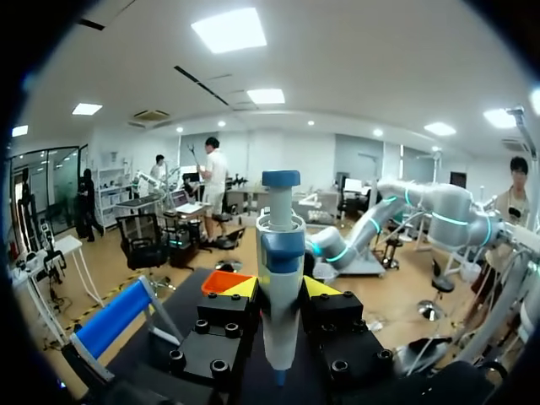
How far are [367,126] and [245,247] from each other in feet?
12.594

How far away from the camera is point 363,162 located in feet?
16.453

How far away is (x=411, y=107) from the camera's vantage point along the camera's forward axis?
2092mm

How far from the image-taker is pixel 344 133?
15.611 feet

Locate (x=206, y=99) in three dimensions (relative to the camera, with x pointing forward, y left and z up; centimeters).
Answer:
(266.5, 135.7, 209.1)

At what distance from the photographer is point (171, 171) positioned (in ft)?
9.617

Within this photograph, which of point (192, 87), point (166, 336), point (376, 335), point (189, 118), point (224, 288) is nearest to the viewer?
point (166, 336)

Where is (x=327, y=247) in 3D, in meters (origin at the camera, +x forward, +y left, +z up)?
(0.632, -0.178, -0.133)

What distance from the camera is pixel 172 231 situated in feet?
7.718

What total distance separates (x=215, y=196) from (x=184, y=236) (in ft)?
2.717

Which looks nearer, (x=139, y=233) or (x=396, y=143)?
(x=139, y=233)

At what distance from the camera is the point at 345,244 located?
653mm

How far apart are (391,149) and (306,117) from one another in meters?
3.134

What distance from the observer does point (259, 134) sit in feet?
16.283

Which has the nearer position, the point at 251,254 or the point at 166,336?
the point at 166,336

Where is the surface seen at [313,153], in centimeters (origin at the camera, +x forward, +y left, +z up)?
(501.9, -100.8, 170.9)

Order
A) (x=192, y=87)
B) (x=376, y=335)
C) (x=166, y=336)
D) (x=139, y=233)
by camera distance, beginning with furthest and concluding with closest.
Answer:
(x=139, y=233), (x=192, y=87), (x=376, y=335), (x=166, y=336)

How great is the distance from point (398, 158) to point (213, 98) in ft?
17.929

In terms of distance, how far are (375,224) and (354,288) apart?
1581 mm

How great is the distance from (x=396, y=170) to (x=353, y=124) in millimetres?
2354

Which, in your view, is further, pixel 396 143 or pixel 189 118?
pixel 396 143

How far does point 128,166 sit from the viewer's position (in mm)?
3418

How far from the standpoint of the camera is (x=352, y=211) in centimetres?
443.2
